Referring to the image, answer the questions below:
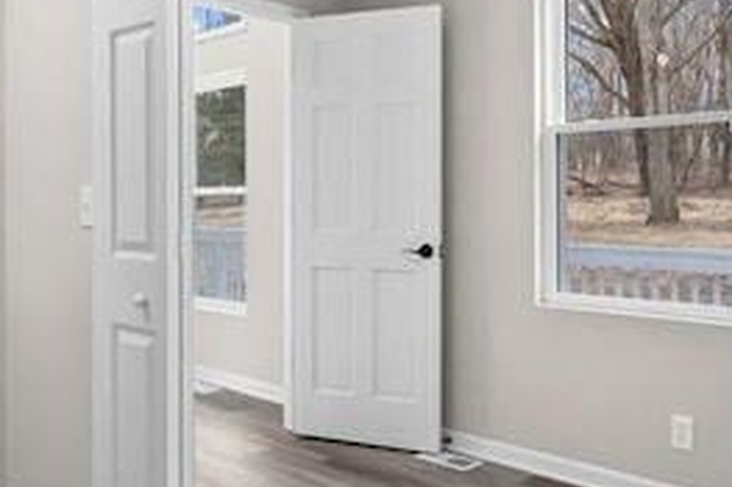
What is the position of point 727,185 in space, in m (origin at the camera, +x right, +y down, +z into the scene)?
(1.42, -0.24, 3.19)

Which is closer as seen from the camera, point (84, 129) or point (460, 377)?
point (84, 129)

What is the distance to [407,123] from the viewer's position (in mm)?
4081

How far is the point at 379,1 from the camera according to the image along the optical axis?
4.41 metres

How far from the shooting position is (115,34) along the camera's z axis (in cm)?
246

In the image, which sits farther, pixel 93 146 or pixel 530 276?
pixel 530 276

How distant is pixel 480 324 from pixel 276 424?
1335 mm

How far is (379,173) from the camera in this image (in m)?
4.17

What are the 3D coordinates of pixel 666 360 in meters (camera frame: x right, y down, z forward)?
(1.20, 0.45, 3.33)

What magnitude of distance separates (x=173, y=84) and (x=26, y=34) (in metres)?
1.26

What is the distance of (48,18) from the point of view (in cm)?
304

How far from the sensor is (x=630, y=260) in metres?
3.53

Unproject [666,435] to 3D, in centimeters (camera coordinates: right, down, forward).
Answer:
(119, 74, 334)

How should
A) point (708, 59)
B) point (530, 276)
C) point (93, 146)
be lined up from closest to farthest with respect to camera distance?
point (93, 146) < point (708, 59) < point (530, 276)

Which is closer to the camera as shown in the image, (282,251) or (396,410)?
(396,410)

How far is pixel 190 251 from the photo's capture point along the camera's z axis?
2348 millimetres

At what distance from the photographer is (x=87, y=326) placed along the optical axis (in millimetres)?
2901

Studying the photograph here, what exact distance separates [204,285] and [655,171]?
349 cm

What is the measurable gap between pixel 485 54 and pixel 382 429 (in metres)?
1.90

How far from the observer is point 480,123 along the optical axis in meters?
3.95

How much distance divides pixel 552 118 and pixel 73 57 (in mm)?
2048

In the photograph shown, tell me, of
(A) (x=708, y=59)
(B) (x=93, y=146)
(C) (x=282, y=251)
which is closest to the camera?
(B) (x=93, y=146)

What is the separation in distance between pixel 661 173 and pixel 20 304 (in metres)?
2.60
